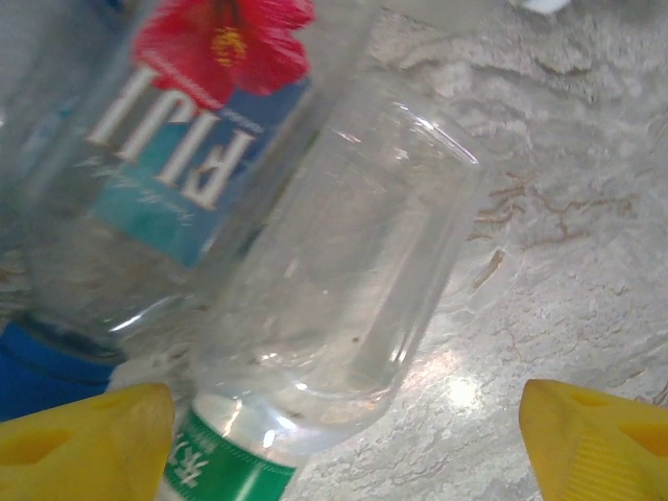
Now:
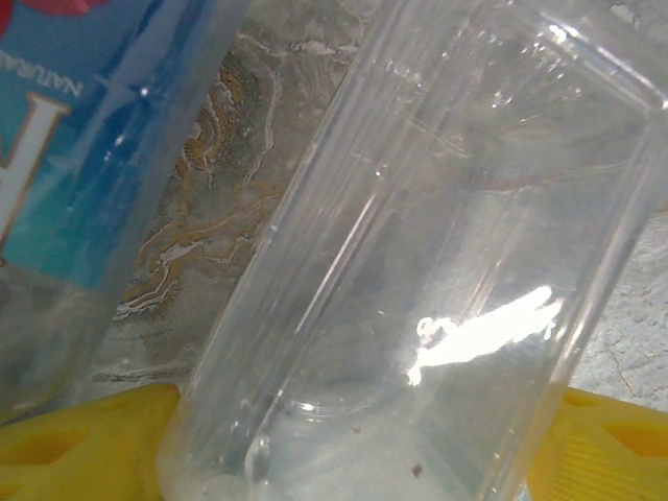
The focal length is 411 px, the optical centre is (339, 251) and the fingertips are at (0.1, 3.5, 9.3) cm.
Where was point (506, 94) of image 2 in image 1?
[406, 151]
